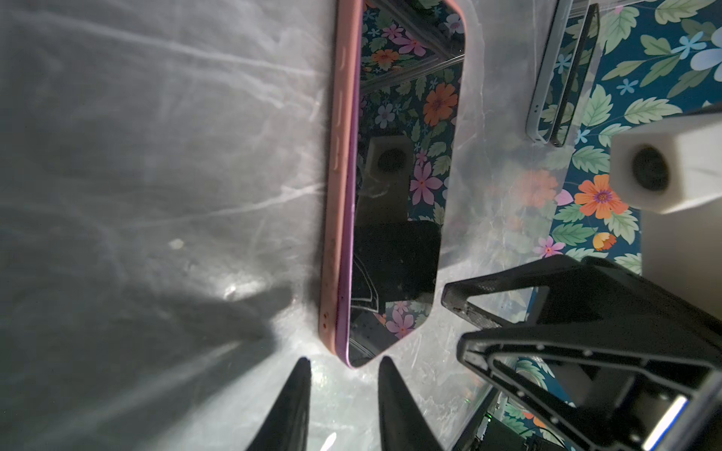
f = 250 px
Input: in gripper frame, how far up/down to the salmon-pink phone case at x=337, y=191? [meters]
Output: The gripper's vertical error to the salmon-pink phone case at x=337, y=191, expressed in its own frame, is 0.056 metres up.
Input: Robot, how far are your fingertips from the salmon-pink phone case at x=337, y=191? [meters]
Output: About 0.064 metres from the salmon-pink phone case at x=337, y=191.
